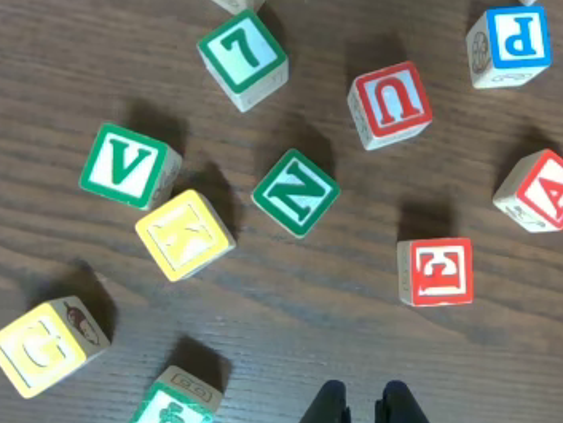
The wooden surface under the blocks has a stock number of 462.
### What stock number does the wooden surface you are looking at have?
The wooden surface's stock number is 462.

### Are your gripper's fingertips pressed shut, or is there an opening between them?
Slightly open, with a gap.

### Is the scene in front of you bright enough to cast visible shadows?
Yes, shadows are visible.

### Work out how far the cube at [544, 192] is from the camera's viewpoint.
Along the camera's viewing axis, the cube at [544, 192] is 230 mm out.

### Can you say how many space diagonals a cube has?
A cube has four space diagonals.

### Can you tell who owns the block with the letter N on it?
No, I can't tell that.

